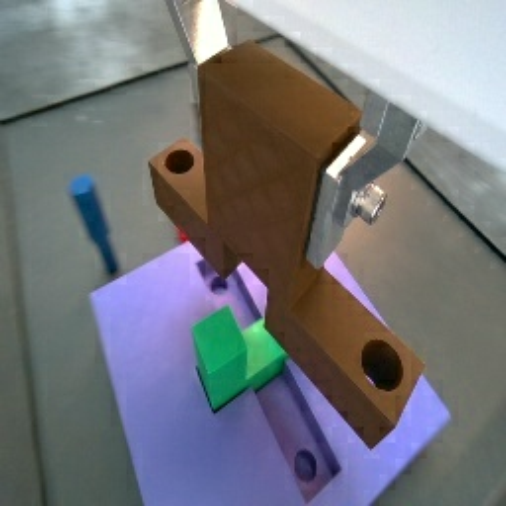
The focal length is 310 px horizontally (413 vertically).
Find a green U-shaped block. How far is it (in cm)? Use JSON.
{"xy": [230, 360], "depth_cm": 20.6}
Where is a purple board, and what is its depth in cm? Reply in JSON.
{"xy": [182, 451], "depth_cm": 22.7}
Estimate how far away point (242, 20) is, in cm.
63.4
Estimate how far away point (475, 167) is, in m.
0.42
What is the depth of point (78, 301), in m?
0.34
